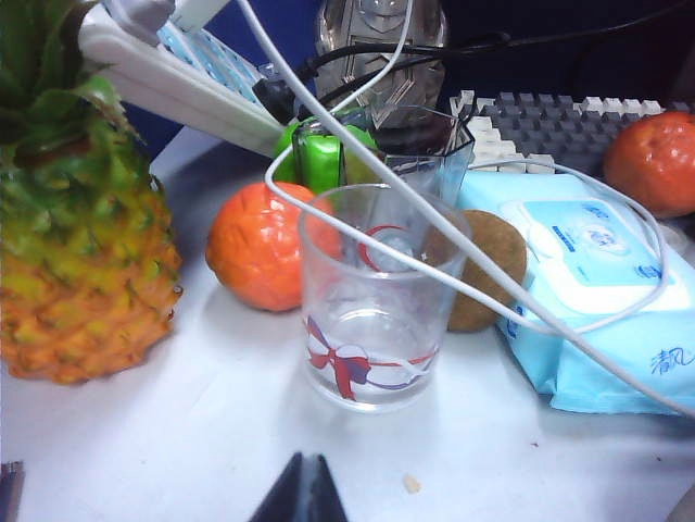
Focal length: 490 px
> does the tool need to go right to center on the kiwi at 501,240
yes
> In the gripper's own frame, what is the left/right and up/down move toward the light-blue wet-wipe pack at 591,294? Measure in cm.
right: 13.6 cm, down: 6.8 cm
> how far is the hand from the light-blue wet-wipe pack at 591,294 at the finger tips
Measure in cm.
around 22.5 cm
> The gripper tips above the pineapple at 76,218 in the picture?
no
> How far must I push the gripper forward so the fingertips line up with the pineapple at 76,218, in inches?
around 4.7 in
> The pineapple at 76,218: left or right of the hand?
left
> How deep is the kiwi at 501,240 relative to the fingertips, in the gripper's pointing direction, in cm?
around 17.4 cm
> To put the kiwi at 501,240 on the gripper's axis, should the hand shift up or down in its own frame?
down
